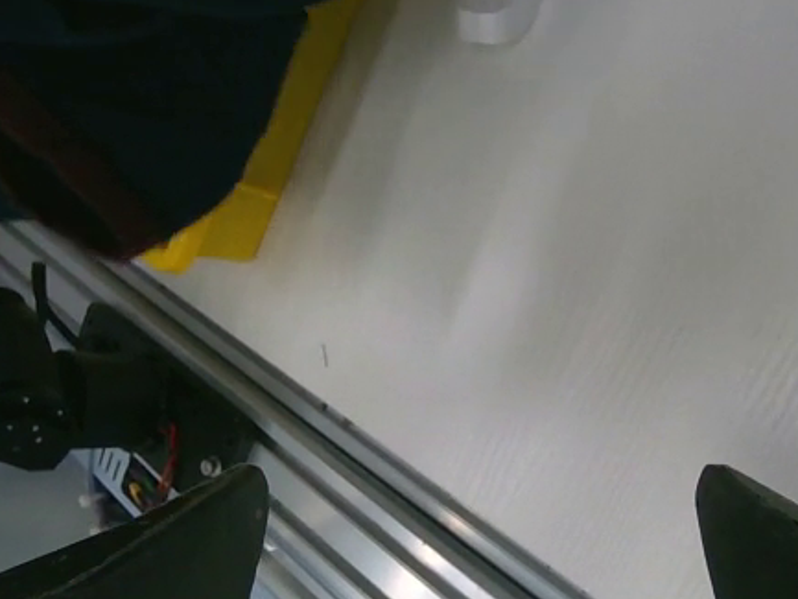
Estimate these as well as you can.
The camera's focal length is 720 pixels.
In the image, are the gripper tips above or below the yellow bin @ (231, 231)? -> below
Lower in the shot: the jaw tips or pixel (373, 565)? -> pixel (373, 565)
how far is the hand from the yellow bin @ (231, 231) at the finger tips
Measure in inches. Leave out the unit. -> 13.2
